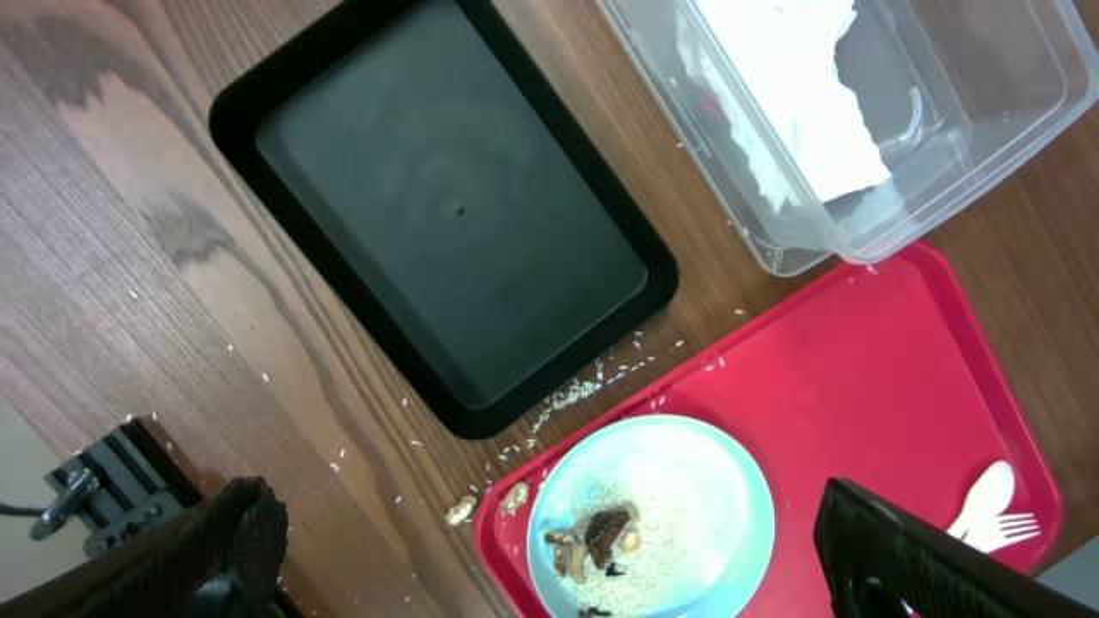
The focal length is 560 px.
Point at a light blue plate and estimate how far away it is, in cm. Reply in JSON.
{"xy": [677, 443], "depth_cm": 42.0}
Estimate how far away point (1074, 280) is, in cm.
44.7
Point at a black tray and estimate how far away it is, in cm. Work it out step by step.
Pixel: (402, 139)
Edge pixels: (330, 283), (563, 108)
Apparent size = √((563 − 330)² + (283 − 108)²) = 291 px
Real size ≈ 20.6 cm
Depth = focal length × real size / apparent size = 560 × 20.6 / 291 = 39.6 cm
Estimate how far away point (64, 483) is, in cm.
38.2
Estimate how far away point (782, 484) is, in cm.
43.7
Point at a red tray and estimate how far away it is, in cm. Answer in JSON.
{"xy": [856, 388], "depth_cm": 43.6}
